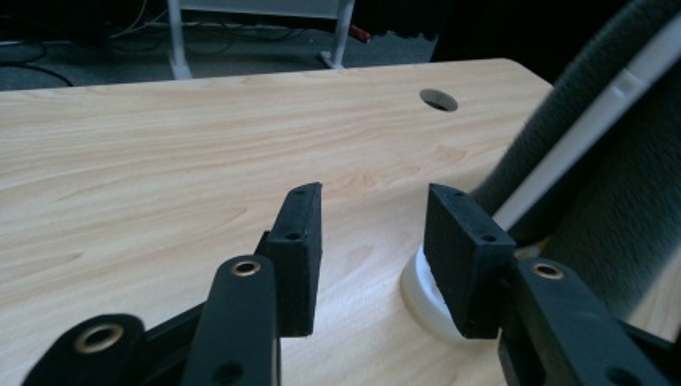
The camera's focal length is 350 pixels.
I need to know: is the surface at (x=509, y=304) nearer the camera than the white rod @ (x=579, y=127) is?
Yep
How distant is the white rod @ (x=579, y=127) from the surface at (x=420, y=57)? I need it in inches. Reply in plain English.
Somewhere around 90.2 inches.
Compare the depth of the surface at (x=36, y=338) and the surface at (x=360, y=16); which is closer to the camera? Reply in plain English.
The surface at (x=36, y=338) is in front.
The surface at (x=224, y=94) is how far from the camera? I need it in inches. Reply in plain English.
13.3 inches.
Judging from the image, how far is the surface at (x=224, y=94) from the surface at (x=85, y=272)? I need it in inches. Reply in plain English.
Estimated: 8.0 inches.
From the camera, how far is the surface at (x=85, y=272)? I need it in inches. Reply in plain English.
About 7.6 inches from the camera.
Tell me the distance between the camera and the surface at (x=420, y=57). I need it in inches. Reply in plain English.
Looks like 86.8 inches.
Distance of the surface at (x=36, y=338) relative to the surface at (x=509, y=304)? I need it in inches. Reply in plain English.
Roughly 8.3 inches.
